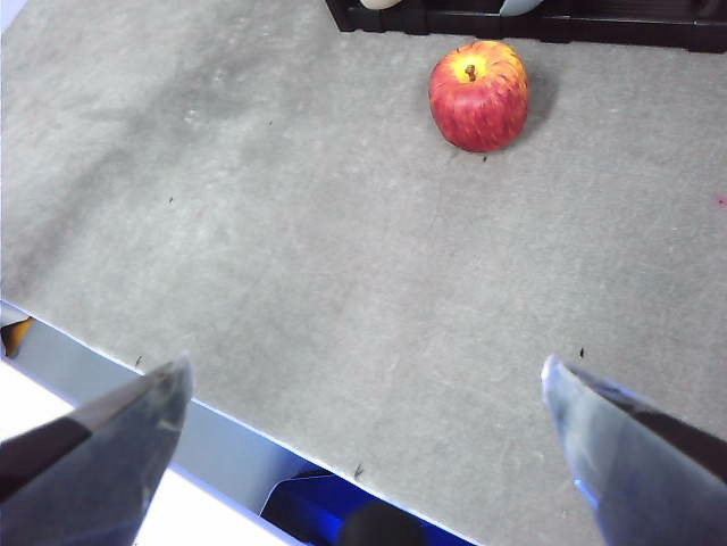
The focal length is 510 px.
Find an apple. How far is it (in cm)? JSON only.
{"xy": [478, 82], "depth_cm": 35.0}
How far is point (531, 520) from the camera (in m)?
0.296
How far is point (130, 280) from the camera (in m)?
0.475
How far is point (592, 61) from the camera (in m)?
0.401
